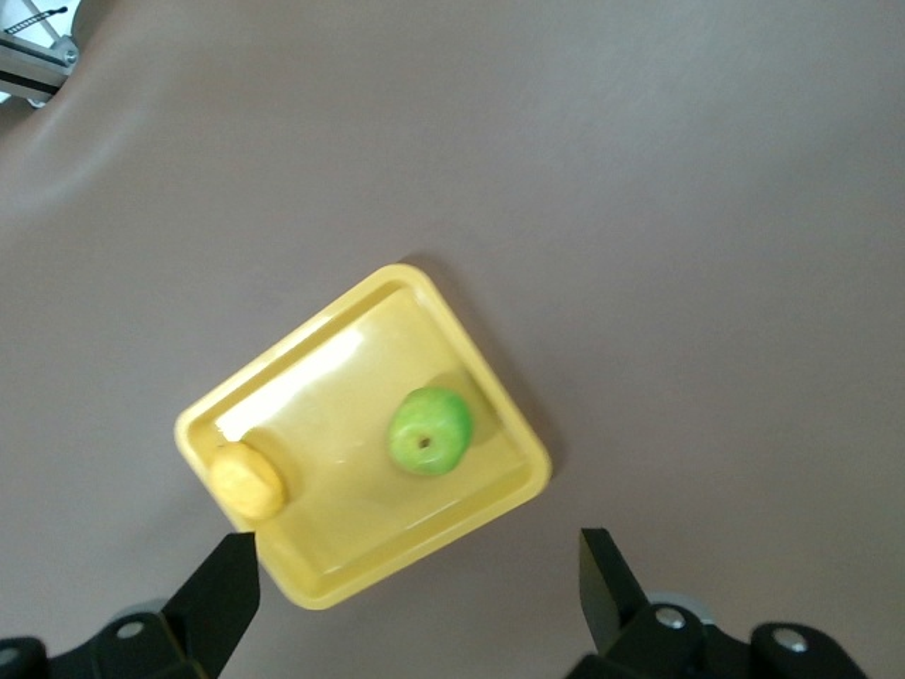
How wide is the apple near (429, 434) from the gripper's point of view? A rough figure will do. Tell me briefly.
73 mm, roughly.
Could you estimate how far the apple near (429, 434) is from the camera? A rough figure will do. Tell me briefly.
Depth: 486 mm.
